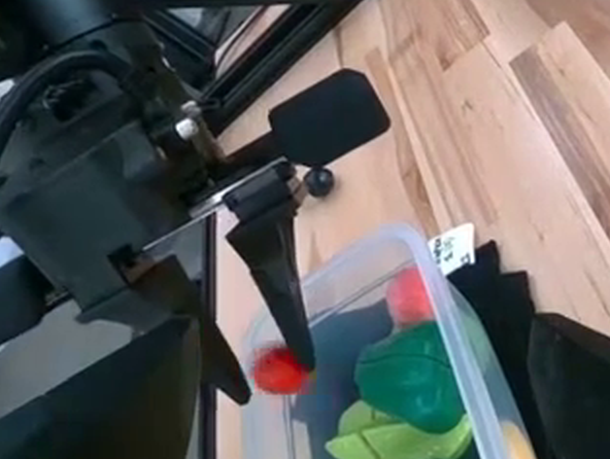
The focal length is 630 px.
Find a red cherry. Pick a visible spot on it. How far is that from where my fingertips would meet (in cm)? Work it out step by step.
Where the fingertips would meet: pixel (376, 340), depth ≈ 10.9 cm
Red cherry: pixel (282, 378), depth ≈ 24.6 cm
Forward = object depth - fingertip depth = 24.6 - 10.9 = 13.7 cm
Right of the fingertips ≈ -2.3 cm
Down from the fingertips ≈ 3.8 cm
Distance = √(forward² + right² + down²) = √(13.7² + (-2.3)² + 3.8²) = 14.4 cm
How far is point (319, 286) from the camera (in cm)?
33.1
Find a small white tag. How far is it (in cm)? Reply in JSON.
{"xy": [453, 242], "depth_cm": 38.6}
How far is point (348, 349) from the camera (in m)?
0.35
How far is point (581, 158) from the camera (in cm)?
35.0
